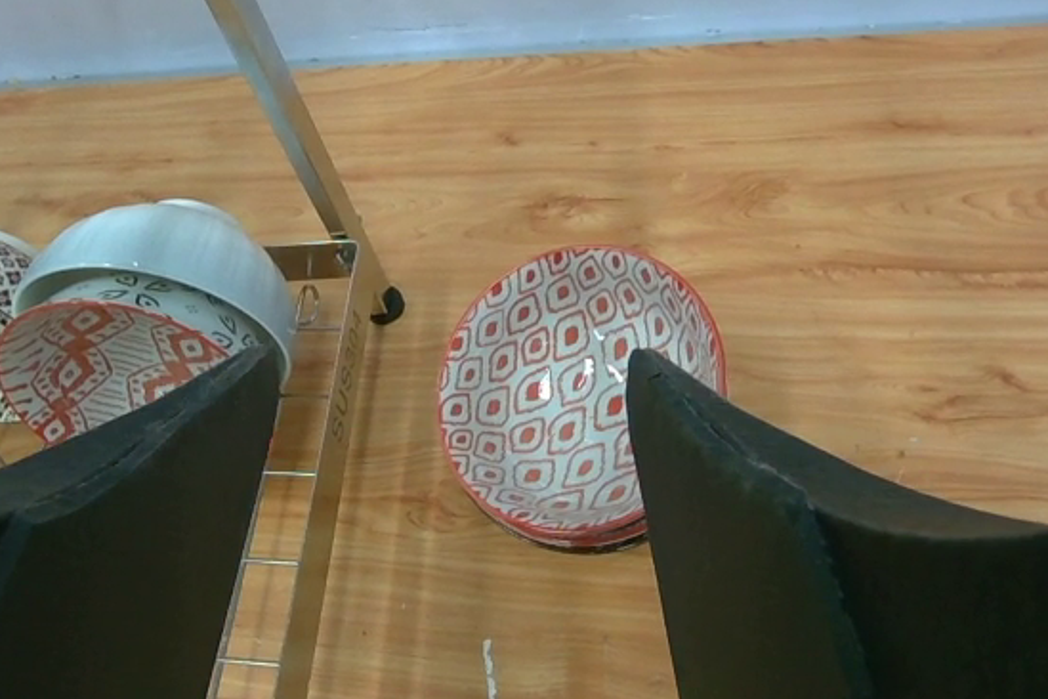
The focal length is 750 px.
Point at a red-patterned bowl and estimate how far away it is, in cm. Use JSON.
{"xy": [531, 394], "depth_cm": 33.9}
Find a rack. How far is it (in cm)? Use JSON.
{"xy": [340, 264], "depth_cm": 38.0}
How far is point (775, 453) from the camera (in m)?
0.09
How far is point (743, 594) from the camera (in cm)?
8.5
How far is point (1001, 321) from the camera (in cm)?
36.9
